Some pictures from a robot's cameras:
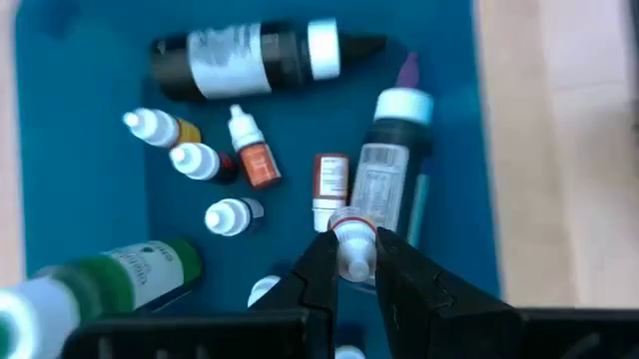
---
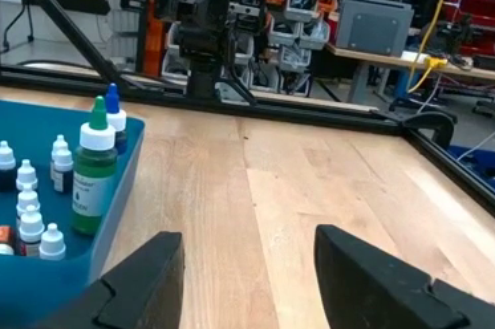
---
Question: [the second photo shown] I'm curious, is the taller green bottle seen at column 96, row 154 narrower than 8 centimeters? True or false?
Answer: true

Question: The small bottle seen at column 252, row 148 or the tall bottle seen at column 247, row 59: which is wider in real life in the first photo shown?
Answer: tall bottle

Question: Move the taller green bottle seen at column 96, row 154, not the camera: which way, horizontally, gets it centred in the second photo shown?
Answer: right

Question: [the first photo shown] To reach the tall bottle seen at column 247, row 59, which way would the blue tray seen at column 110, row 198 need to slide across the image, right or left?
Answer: right

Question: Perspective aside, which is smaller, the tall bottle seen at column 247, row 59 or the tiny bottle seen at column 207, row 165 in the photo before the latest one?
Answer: tiny bottle

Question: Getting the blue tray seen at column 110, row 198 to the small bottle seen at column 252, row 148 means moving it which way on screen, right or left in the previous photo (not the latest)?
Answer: right

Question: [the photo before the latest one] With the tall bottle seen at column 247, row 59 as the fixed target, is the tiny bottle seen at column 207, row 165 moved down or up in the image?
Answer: up

